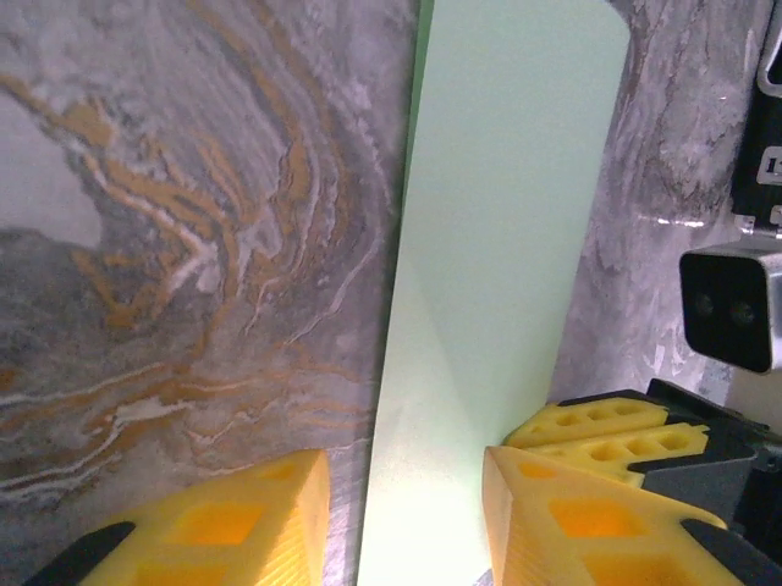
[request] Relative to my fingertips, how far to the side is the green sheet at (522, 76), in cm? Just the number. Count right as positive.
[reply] +3.1
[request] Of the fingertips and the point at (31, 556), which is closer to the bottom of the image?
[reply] the point at (31, 556)
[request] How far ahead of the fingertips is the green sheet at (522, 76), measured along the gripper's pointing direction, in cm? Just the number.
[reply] 6.9
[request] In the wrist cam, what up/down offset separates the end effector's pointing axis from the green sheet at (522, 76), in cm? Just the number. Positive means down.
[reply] -6.9
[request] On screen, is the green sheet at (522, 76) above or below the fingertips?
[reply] above
